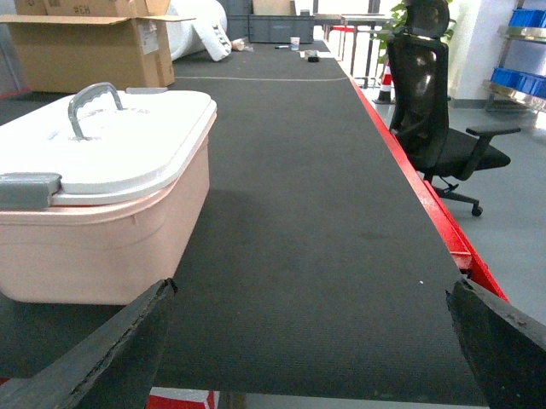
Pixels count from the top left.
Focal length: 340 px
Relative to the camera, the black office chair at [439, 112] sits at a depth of 1543 millimetres.
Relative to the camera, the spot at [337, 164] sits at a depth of 726 millimetres.
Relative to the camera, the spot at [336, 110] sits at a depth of 1074 millimetres.
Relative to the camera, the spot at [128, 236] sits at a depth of 305 millimetres.
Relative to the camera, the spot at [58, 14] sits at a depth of 1137 millimetres.
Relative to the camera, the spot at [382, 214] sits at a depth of 551 millimetres.
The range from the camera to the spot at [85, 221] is 271 millimetres.
